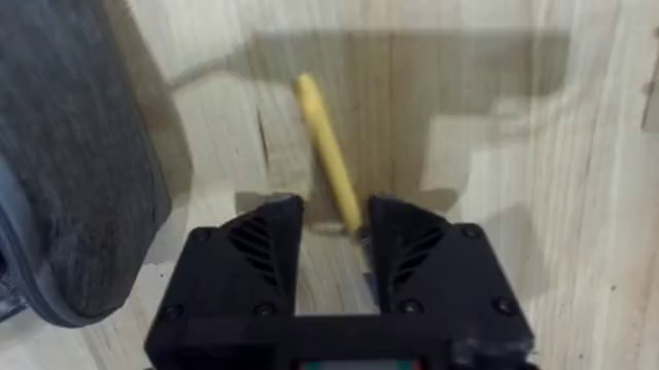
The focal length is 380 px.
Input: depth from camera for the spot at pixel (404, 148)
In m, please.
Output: About 0.196 m.
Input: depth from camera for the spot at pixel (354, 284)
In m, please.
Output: About 0.224 m.
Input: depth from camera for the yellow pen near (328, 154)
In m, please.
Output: About 0.193 m.
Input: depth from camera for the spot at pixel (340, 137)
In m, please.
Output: About 0.193 m.
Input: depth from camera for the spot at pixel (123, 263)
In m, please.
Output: About 0.157 m.
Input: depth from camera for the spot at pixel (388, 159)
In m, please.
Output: About 0.198 m.
